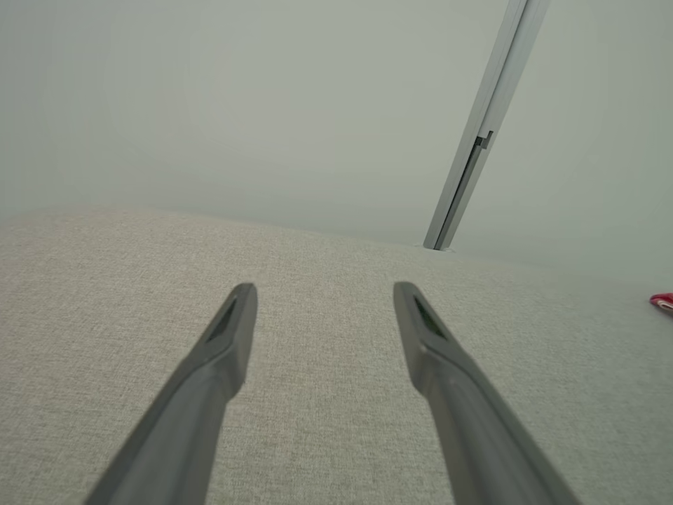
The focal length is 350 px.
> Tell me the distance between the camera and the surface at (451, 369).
Approx. 74 mm
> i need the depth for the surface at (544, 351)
Approx. 305 mm
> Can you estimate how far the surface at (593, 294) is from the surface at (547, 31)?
Approx. 453 mm
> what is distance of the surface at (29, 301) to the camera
Approx. 255 mm
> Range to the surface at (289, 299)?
Approx. 305 mm
